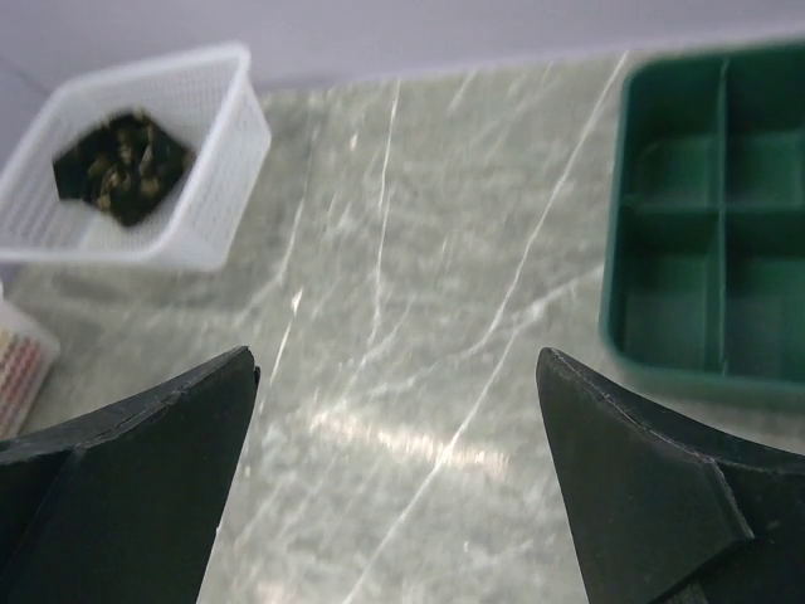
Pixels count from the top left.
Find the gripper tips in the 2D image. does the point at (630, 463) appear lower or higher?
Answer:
In the 2D image, the point at (630, 463) appears lower than the gripper tips.
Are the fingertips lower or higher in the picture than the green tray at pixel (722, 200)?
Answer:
The fingertips are lower in the picture.
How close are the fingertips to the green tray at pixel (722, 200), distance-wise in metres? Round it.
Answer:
About 0.26 m from the green tray at pixel (722, 200).
